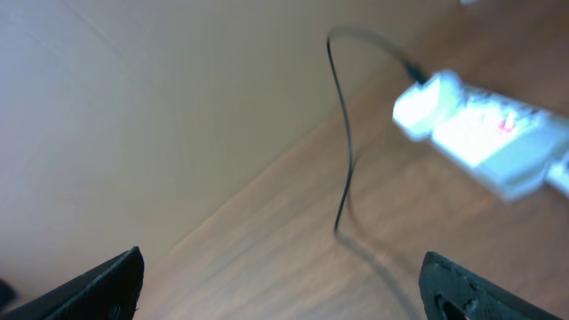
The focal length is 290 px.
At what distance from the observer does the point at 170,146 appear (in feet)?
2.074

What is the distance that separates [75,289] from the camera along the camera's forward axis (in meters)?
0.066

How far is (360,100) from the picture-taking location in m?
0.542

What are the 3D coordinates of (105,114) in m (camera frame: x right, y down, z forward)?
(-0.364, -0.093, 0.591)

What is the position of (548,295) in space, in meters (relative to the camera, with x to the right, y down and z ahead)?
(0.164, 0.084, 0.177)

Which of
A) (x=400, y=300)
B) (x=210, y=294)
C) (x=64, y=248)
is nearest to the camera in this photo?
(x=400, y=300)

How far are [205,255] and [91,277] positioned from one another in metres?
0.549

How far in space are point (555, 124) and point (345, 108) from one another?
1.175ft

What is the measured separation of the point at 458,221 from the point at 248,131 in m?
0.450

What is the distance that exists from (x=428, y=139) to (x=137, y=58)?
516 mm

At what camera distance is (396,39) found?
54.3cm

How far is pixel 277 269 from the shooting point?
38.5cm

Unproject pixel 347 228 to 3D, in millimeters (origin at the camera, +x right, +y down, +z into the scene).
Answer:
(78, 83, 343)

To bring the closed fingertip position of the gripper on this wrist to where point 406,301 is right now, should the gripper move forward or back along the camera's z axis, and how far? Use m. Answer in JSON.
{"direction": "forward", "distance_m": 0.140}

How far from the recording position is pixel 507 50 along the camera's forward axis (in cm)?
34.7

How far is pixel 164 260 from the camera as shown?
743mm

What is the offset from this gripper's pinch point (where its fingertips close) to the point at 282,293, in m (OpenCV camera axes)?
(0.001, 0.128, 0.253)

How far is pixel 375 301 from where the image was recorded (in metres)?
0.255

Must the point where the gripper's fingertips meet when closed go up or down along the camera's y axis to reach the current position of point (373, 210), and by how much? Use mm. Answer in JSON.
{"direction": "down", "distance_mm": 24}

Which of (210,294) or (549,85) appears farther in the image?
(210,294)

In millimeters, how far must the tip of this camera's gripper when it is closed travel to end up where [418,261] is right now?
204

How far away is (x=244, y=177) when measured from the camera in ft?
2.223

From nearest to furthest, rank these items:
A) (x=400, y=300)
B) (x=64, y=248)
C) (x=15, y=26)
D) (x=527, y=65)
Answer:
(x=400, y=300), (x=527, y=65), (x=15, y=26), (x=64, y=248)

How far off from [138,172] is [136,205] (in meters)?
0.098

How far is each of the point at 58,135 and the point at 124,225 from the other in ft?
0.869

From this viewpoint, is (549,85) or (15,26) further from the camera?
(15,26)
